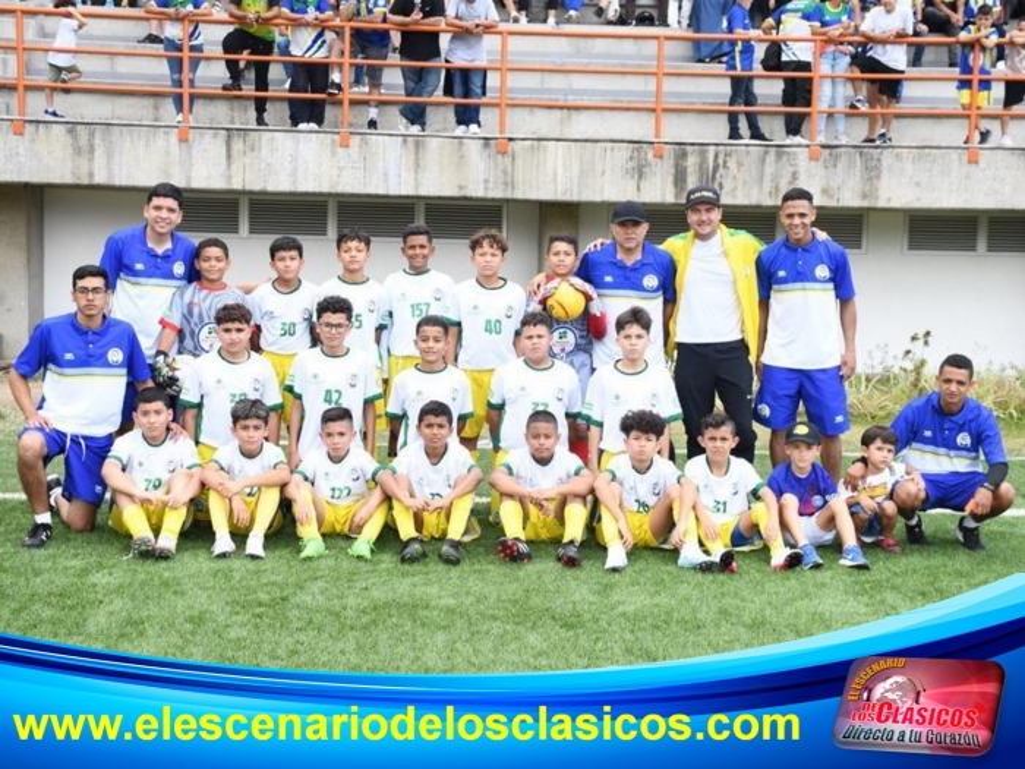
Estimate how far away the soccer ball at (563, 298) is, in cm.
855.5
